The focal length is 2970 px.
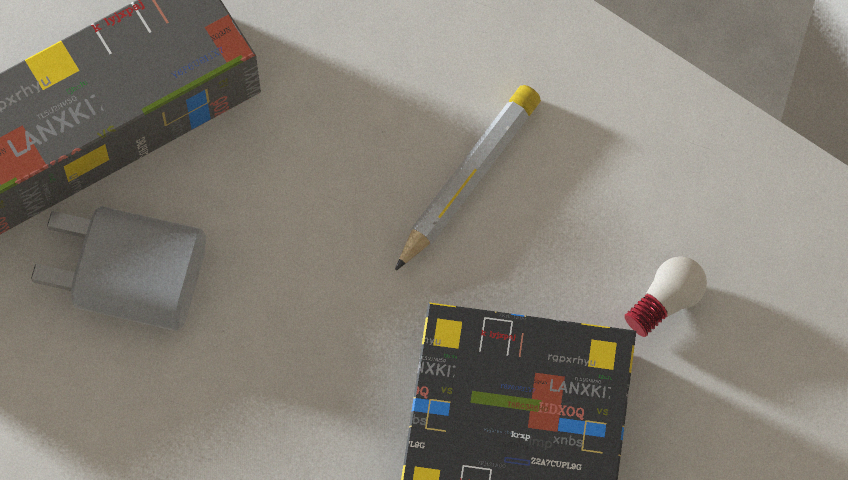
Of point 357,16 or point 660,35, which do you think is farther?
point 660,35

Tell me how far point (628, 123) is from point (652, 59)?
0.095ft

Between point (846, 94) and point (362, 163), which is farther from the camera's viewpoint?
point (846, 94)

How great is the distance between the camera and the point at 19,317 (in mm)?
1127

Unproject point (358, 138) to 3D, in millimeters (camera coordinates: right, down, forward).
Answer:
(-25, -39, 1153)

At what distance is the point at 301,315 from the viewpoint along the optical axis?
3.699ft

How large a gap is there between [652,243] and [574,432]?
0.094m

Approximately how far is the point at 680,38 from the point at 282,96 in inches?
23.64

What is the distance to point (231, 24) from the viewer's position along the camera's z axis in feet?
3.707

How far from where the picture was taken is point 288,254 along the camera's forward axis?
113.6 centimetres

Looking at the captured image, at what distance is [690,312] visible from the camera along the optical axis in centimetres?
112.8

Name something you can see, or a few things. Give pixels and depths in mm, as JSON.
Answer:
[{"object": "bulb", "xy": [668, 294], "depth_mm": 1112}]

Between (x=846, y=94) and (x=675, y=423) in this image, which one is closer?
(x=675, y=423)

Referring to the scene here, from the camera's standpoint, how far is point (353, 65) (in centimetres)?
116.4

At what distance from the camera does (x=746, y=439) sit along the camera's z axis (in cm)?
111.0

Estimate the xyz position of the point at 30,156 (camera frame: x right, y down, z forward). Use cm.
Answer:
(-14.7, -3.1, 111.1)

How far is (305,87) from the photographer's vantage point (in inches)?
45.71
